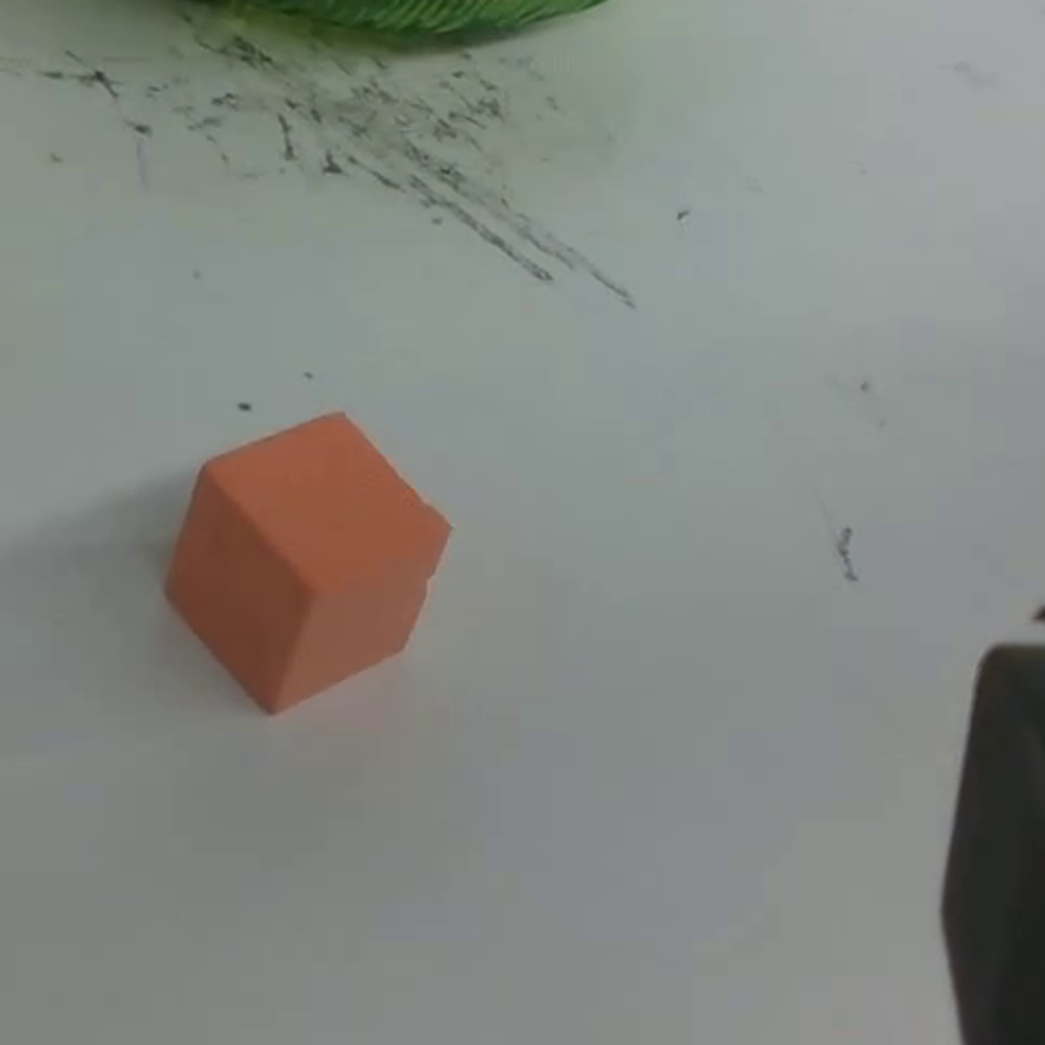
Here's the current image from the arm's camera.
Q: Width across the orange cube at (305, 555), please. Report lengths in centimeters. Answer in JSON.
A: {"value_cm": 4.8}
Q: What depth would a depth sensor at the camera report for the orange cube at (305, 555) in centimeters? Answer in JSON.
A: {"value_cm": 34.5}
